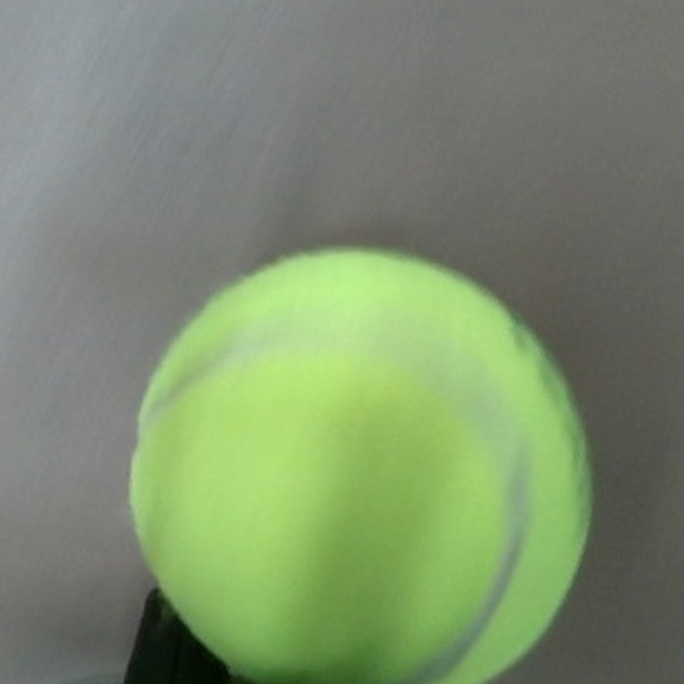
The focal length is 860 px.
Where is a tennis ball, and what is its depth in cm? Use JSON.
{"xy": [361, 488], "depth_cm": 11.2}
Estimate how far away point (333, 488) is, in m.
0.112
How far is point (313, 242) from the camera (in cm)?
15.6
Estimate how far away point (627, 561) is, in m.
0.159
